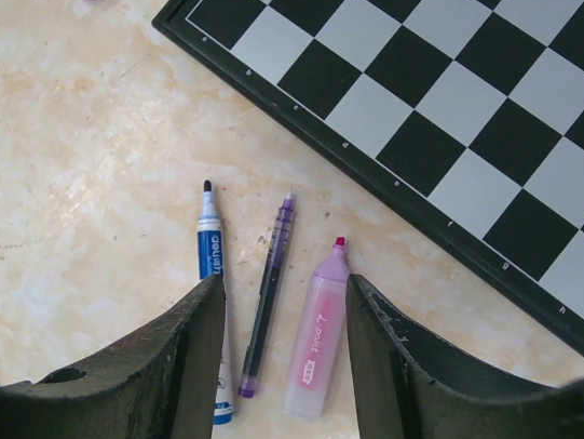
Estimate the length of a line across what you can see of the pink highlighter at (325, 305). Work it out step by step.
True size: about 10.2 cm
Edge pixels: (299, 417), (341, 237)
Size in pixels = sqrt((341 - 299)^2 + (417 - 237)^2) = 185 px
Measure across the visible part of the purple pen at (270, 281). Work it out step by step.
True size: about 12.0 cm
Edge pixels: (246, 397), (290, 191)
Size in pixels = sqrt((290 - 246)^2 + (397 - 191)^2) = 211 px
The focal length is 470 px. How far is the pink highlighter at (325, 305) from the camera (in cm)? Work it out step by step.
Distance = focal length * true size / size in pixels = 470 * 10.2 / 185 = 25.9 cm
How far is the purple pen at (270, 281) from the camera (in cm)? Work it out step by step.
Distance = focal length * true size / size in pixels = 470 * 12.0 / 211 = 26.7 cm
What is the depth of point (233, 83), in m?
0.273
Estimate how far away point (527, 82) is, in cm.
25.2
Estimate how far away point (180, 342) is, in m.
0.092
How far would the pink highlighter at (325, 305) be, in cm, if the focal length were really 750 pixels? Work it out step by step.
Distance = focal length * true size / size in pixels = 750 * 10.2 / 185 = 41.4 cm
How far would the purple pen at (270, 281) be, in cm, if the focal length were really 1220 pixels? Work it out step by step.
Distance = focal length * true size / size in pixels = 1220 * 12.0 / 211 = 69.4 cm
